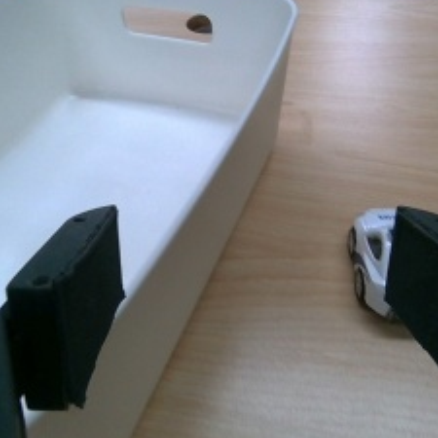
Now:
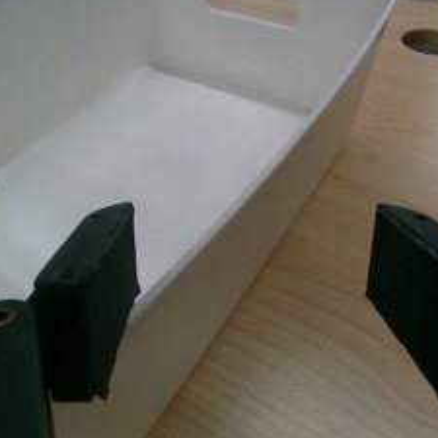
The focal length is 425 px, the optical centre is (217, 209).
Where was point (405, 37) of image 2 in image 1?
[191, 23]
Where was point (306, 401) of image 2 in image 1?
hidden
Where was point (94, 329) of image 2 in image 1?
on the gripper
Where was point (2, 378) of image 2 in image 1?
on the gripper
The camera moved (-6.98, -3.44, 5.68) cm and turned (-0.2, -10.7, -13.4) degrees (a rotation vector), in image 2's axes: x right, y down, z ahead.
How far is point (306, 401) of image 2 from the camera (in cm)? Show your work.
Match in image 1: hidden, so can't triangulate
Depth by eye ≈ 17.1 cm
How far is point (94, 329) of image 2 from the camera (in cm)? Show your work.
Match in image 1: it moves with the camera, so can't triangulate
Depth by eye ≈ 6.8 cm
